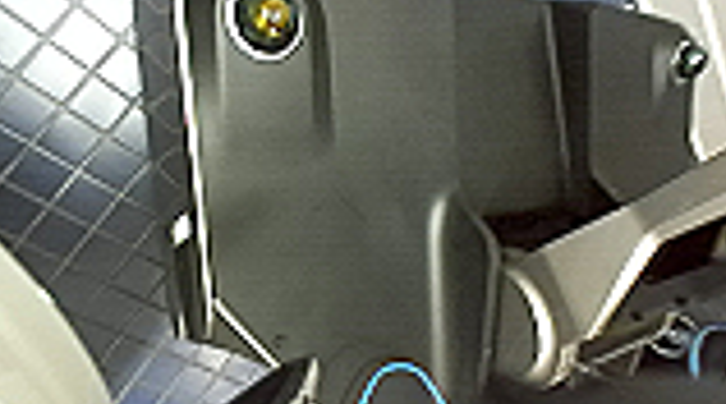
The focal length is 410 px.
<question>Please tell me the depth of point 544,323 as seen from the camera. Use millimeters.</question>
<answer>Estimated at 318 millimeters.</answer>
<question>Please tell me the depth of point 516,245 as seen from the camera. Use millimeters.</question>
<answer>Estimated at 392 millimeters.</answer>
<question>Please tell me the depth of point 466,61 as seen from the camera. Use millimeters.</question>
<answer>Estimated at 430 millimeters.</answer>
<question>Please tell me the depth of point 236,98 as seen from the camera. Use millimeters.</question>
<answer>Estimated at 286 millimeters.</answer>
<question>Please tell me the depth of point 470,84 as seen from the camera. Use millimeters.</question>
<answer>Estimated at 432 millimeters.</answer>
